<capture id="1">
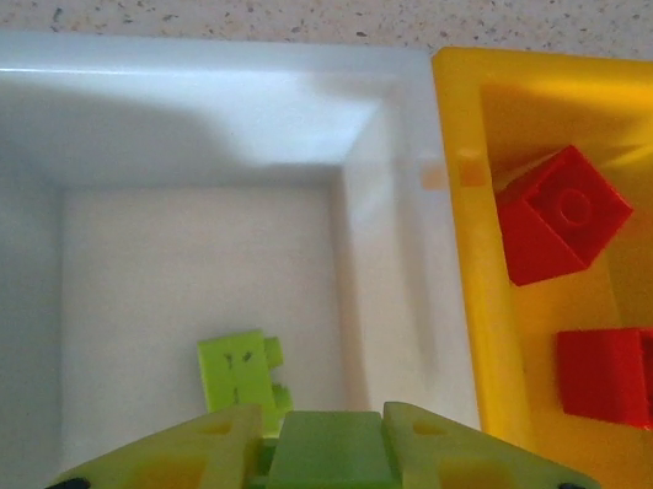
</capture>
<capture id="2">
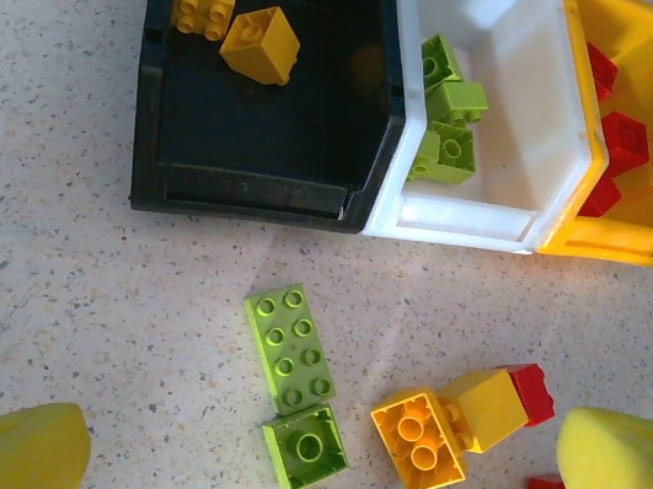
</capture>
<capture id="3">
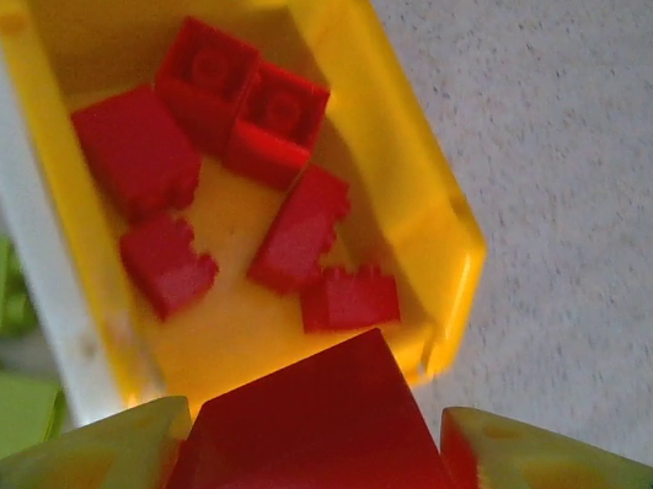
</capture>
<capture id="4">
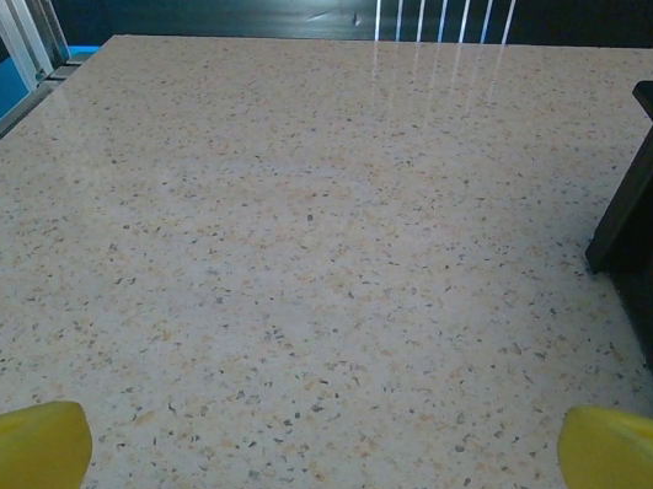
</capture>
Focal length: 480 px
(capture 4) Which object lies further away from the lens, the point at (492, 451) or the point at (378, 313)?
the point at (378, 313)
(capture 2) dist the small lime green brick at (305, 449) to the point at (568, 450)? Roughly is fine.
approximately 0.16 m
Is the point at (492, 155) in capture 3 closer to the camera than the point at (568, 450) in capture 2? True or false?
false
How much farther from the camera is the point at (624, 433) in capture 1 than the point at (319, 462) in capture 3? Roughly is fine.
0.12 m
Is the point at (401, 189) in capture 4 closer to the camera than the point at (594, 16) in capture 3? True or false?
true
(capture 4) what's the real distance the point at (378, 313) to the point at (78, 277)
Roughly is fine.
approximately 0.15 m
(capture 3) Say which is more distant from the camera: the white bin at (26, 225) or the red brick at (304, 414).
the white bin
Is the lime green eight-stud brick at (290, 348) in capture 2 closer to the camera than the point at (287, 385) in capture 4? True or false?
false
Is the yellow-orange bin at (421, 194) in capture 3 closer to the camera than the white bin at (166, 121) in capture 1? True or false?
false
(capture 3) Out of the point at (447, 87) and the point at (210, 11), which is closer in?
the point at (210, 11)
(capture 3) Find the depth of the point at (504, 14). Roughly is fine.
approximately 0.32 m
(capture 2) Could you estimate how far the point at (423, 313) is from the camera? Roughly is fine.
approximately 0.30 m
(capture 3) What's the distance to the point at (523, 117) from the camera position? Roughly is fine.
approximately 0.30 m
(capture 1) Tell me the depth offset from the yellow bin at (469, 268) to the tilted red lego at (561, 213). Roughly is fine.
approximately 0.05 m
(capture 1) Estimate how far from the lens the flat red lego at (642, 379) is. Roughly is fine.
approximately 0.15 m
